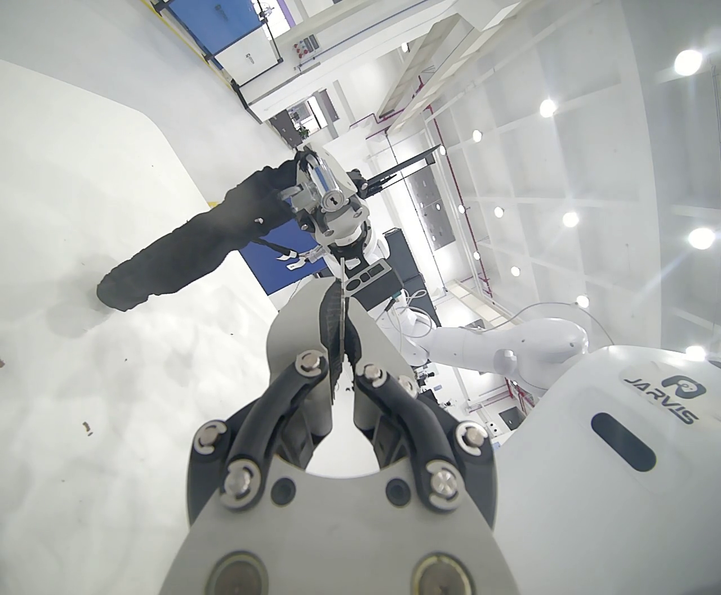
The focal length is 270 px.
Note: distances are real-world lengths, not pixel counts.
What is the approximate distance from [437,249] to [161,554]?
21.156ft

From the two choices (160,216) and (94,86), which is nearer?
(160,216)

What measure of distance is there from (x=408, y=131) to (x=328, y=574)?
268.77 inches

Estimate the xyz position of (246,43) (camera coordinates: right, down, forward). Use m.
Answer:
(-1.314, -3.480, 3.401)

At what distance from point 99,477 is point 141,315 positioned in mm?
177

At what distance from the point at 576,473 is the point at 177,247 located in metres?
0.463

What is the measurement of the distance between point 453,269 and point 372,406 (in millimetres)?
6656

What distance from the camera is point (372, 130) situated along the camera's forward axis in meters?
5.633

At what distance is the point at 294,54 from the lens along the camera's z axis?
362.4cm

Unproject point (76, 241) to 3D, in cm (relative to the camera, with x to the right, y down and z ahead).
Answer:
(-29.4, -6.7, 27.8)

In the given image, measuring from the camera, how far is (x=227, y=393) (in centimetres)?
39.3

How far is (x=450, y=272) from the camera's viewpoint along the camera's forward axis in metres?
6.230

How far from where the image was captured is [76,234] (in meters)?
0.281

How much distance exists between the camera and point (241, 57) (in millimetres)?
3571

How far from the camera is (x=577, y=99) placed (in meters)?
2.546

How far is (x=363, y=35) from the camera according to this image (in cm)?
323.2

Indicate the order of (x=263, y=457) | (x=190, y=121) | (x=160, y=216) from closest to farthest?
(x=263, y=457)
(x=160, y=216)
(x=190, y=121)

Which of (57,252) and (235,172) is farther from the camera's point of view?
(235,172)

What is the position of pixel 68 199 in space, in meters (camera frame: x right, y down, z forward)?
(-0.319, -0.119, 0.288)

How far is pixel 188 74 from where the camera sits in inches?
106.41

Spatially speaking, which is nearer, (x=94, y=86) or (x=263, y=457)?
(x=263, y=457)

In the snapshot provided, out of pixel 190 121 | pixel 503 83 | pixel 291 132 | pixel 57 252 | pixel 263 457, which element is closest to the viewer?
pixel 263 457

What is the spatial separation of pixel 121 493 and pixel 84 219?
29.8 centimetres
